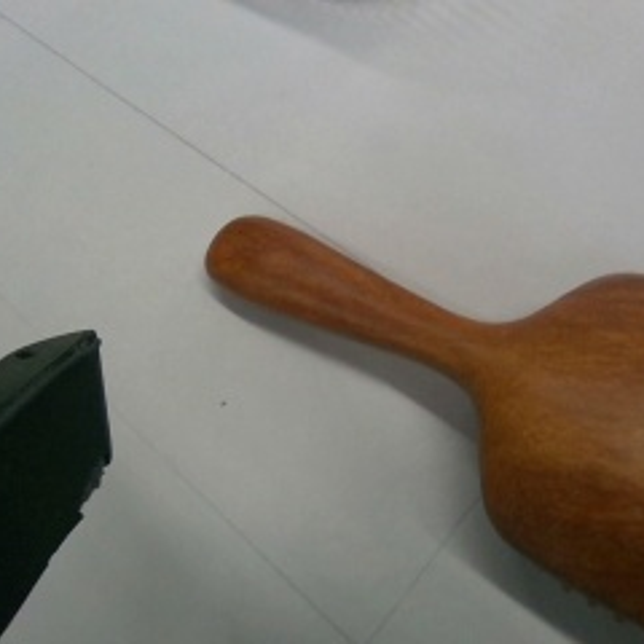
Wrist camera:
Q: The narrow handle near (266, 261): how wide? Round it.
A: About 2 centimetres
